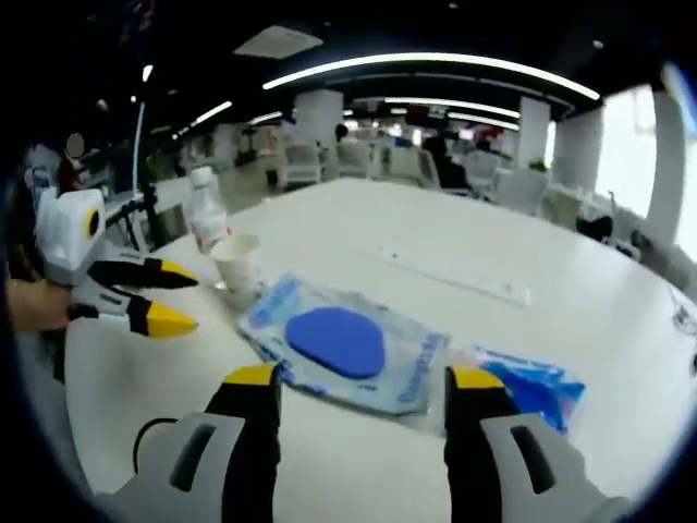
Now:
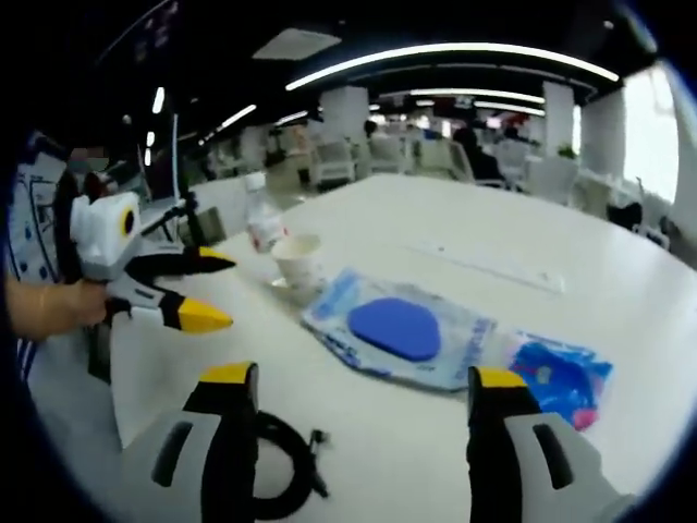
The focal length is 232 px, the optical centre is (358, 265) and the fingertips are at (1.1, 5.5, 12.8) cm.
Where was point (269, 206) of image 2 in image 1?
[213, 203]
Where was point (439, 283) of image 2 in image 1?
[390, 292]
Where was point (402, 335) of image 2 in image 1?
[343, 348]
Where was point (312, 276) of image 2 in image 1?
[250, 280]
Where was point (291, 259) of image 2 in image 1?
[229, 261]
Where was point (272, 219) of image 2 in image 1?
[216, 217]
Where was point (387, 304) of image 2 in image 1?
[329, 313]
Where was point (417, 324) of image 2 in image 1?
[360, 336]
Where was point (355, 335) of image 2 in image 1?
[292, 346]
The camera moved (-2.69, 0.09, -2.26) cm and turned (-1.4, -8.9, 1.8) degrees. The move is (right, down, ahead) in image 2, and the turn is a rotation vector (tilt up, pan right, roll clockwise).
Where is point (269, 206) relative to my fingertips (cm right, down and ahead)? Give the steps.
Match in image 1: (213, 203)
Lens distortion: too large to triangulate
Depth by eye ≈ 30.6 cm
Right of the camera ≈ -12.7 cm
Down from the camera ≈ -8.4 cm
Offset = (right, down, depth) - fingertips = (-12.7, -8.4, 30.6) - (1.1, 5.5, 12.8) = (-13.8, -13.9, 17.8) cm
Would closing now pinch that exact spot? no
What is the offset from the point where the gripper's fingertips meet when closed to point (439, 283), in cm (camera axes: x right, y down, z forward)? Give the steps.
Match in image 1: (390, 292)
Lens distortion: too large to triangulate
Depth by eye ≈ 32.0 cm
Right of the camera ≈ 11.7 cm
Down from the camera ≈ 2.7 cm
Offset = (right, down, depth) - fingertips = (11.7, 2.7, 32.0) - (1.1, 5.5, 12.8) = (10.6, -2.8, 19.2) cm
Would closing now pinch that exact spot? no
